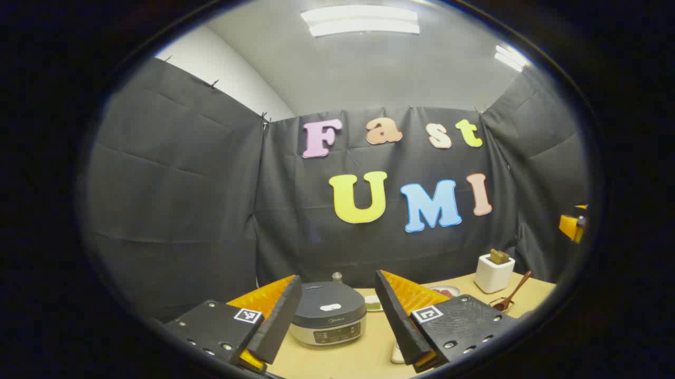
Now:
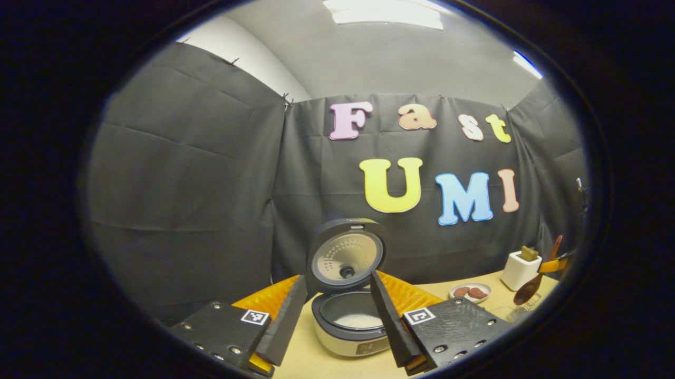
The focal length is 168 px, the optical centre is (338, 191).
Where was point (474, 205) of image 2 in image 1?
[441, 211]
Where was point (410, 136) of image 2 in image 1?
[376, 150]
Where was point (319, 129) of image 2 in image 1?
[294, 148]
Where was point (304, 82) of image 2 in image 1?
[284, 97]
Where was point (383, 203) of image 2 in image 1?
[351, 215]
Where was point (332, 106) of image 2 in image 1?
[305, 125]
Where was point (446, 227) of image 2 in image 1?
[413, 234]
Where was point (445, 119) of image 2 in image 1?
[413, 130]
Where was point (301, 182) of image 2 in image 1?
[278, 198]
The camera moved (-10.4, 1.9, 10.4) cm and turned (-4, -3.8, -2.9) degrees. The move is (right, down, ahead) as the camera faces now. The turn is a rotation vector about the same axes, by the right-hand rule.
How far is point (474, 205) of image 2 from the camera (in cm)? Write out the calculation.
Same point in image 1: (441, 211)
Lens distortion: too large to triangulate
Estimated depth: about 72.7 cm
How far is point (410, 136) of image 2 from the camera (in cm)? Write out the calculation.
Same point in image 1: (376, 150)
Lens distortion: too large to triangulate
Estimated depth: about 91.7 cm
